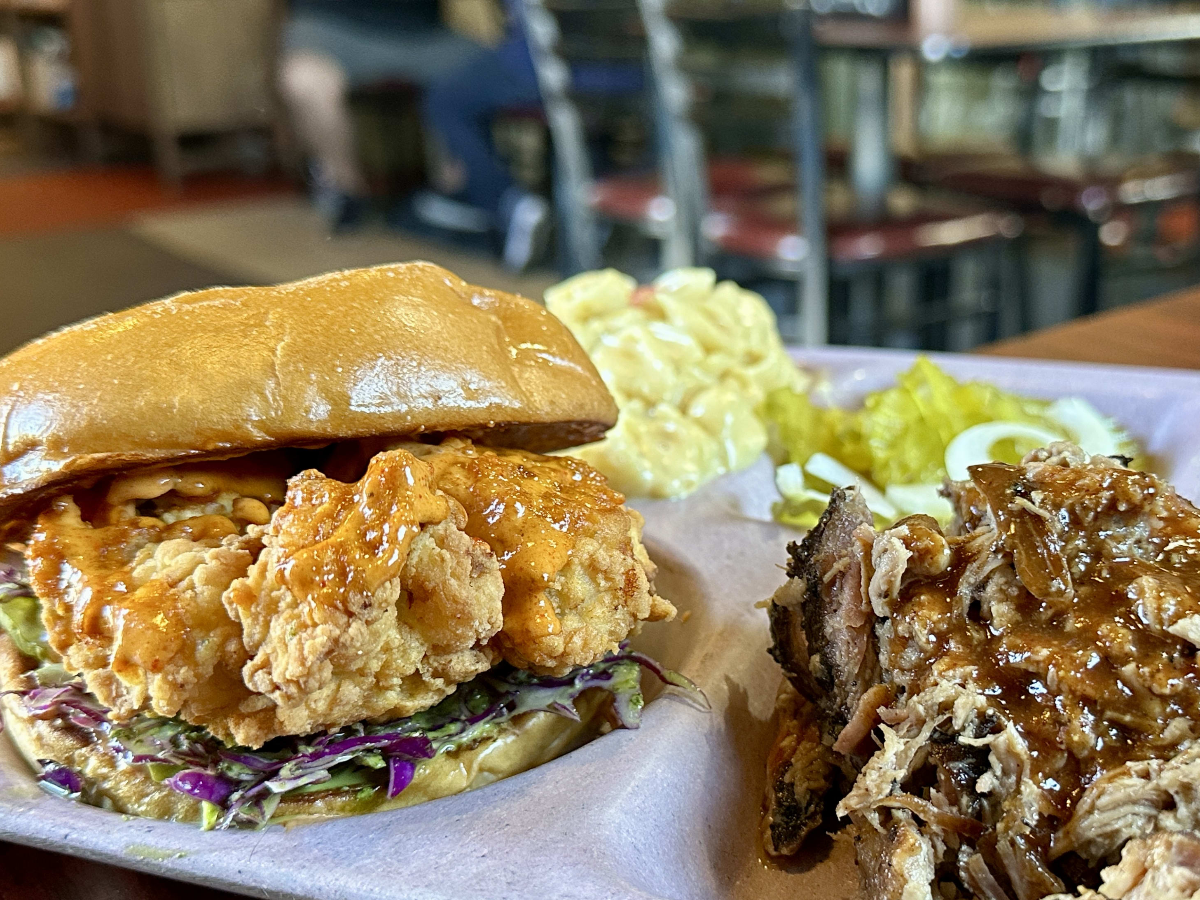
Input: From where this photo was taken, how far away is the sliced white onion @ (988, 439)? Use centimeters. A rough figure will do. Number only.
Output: 45
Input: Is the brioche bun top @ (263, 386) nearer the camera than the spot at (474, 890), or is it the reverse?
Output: spot at (474, 890)
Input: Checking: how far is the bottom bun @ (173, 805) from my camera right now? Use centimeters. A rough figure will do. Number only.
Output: 30
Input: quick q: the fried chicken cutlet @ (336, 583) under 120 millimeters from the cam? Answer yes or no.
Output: No
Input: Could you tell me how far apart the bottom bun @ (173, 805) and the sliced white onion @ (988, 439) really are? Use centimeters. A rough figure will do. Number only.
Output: 23
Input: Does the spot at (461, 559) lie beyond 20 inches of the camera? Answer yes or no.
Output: No
